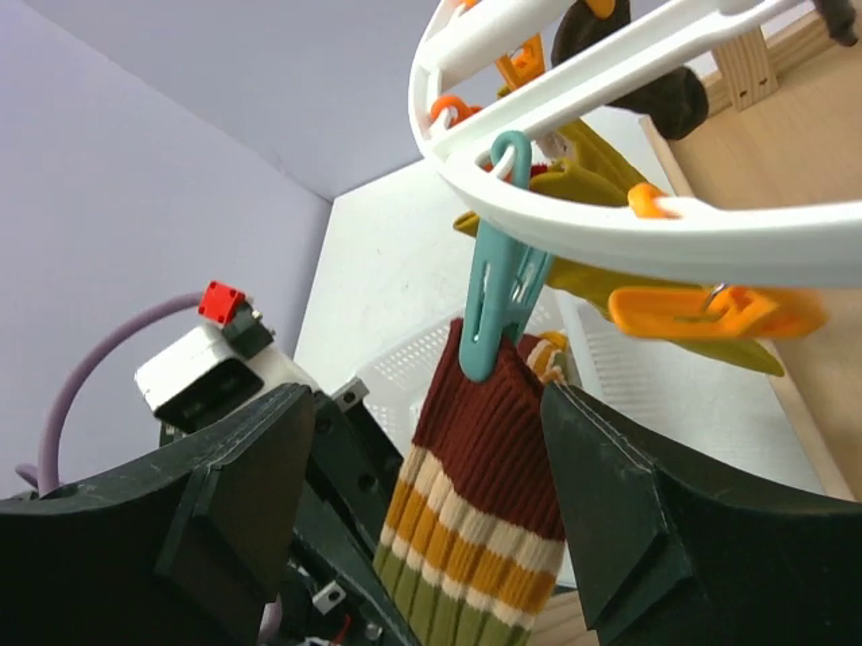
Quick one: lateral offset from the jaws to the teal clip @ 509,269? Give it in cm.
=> right 2.7
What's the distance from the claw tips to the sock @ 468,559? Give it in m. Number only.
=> 0.069
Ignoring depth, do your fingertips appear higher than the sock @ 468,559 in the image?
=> yes
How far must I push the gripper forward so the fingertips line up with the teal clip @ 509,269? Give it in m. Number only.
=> 0.032
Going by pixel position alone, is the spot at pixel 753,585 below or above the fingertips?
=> below
